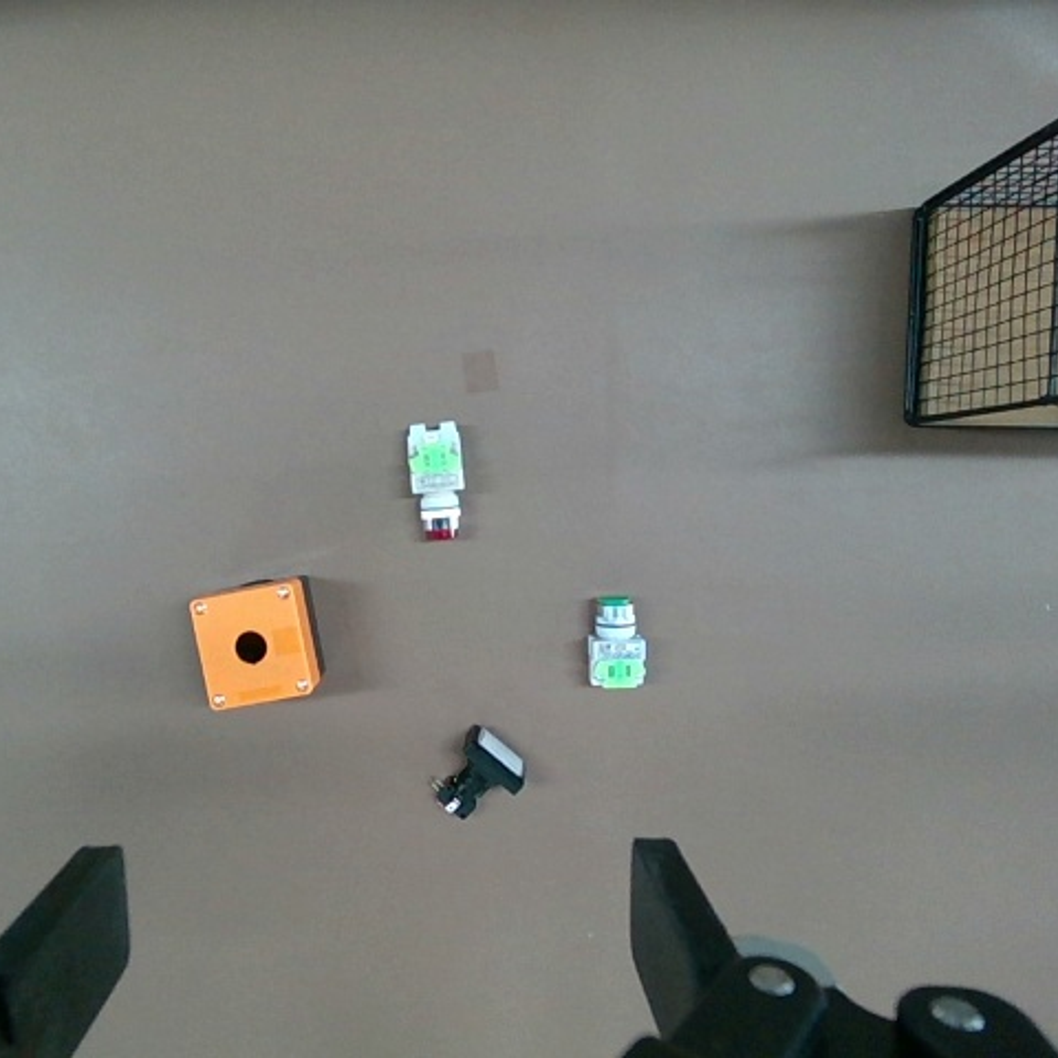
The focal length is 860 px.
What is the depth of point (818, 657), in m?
0.633
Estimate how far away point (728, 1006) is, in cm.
10.0
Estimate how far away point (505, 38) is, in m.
0.607
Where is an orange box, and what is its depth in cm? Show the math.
Location: (258, 638)
Edges: (199, 653), (317, 633)
Apparent size = √((317 − 199)² + (653 − 633)²) = 120 px
Real size ≈ 8.0 cm
Depth = focal length × real size / apparent size = 860 × 8.0 / 120 = 57.3 cm
